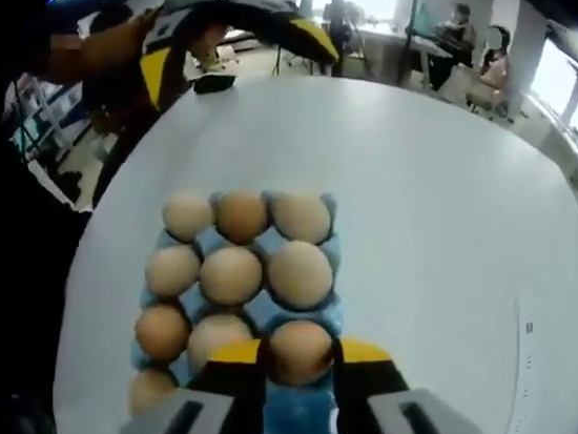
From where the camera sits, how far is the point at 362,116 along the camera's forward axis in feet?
1.006

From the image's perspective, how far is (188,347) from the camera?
4.05 inches

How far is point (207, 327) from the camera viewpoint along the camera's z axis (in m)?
0.106

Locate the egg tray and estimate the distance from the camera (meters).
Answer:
[300,411], 0.091 meters

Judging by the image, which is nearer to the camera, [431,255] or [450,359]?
[450,359]

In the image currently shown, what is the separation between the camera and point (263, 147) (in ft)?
0.869

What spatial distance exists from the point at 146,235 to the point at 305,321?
186mm

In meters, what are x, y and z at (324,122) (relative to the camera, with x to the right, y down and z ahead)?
(0.049, -0.137, 0.295)

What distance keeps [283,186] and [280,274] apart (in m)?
0.117

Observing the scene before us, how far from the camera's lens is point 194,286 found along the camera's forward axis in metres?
0.132

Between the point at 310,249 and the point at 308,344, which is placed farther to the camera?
the point at 310,249

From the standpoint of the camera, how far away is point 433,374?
0.368 ft

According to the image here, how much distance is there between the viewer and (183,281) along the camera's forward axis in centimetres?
13.2

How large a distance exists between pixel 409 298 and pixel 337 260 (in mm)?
75

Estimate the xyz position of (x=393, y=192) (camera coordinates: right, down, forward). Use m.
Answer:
(0.110, -0.027, 0.215)

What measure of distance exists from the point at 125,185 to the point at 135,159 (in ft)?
0.205

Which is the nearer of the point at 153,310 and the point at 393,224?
the point at 153,310

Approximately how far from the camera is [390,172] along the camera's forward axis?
0.762ft
